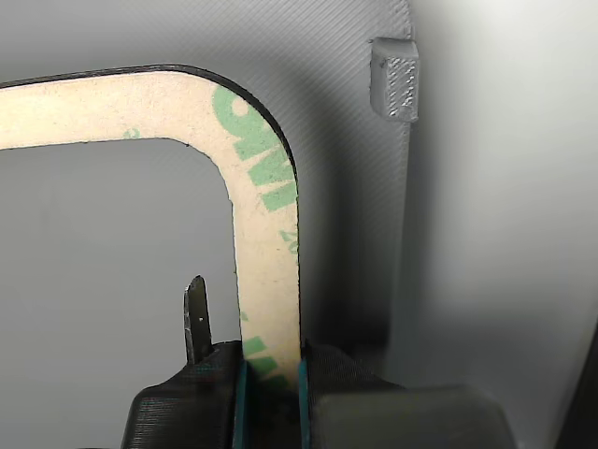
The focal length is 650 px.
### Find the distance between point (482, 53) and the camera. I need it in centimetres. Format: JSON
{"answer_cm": 17.3}

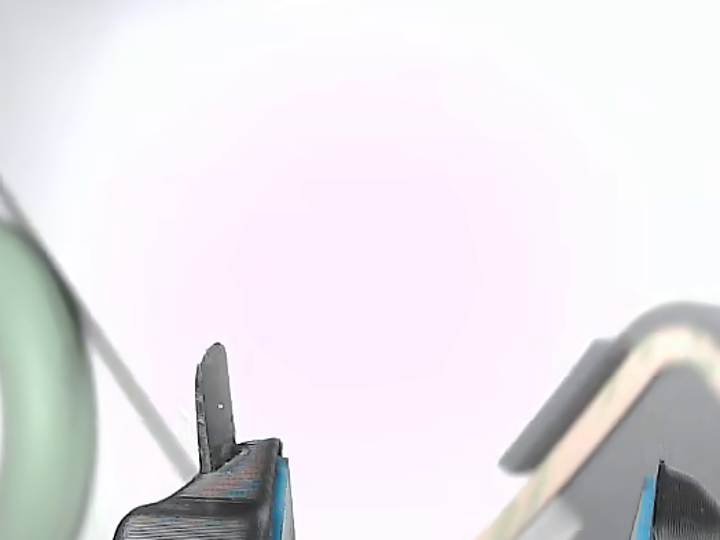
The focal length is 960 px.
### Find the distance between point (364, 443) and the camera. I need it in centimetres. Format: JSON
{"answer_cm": 42.9}

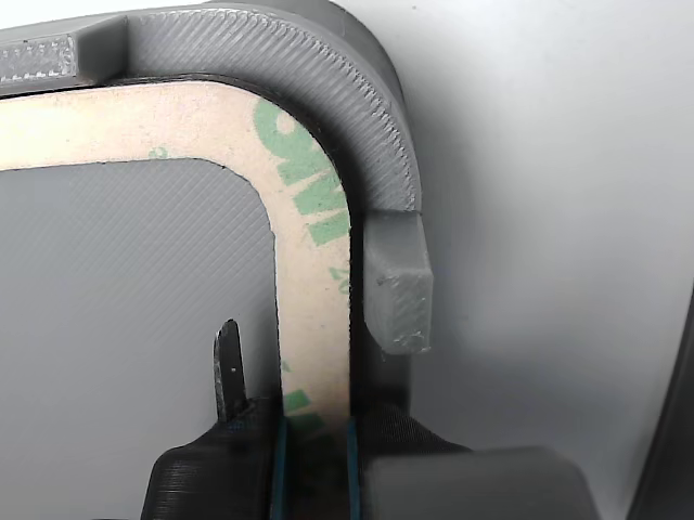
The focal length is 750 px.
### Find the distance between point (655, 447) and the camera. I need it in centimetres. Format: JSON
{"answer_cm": 20.0}

